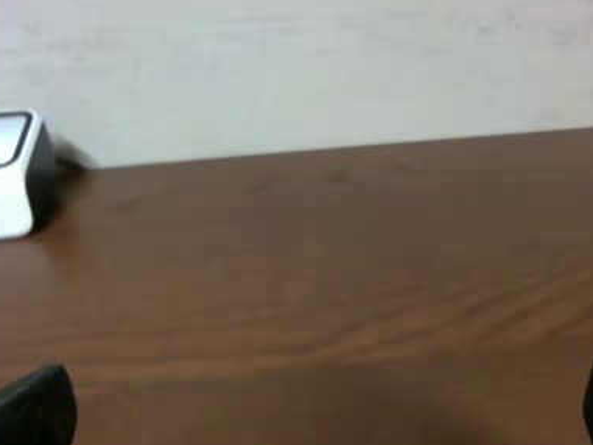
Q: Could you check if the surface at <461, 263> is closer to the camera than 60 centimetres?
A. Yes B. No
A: A.
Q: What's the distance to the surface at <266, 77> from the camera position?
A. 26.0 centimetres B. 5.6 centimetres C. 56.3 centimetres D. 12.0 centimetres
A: C.
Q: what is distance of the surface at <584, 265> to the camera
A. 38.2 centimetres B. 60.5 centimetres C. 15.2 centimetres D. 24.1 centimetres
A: A.
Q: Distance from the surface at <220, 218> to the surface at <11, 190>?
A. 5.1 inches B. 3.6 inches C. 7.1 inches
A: C.
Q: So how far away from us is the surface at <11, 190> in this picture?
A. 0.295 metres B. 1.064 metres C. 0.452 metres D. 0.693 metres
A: C.
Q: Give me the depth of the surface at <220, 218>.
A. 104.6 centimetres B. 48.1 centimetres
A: B.
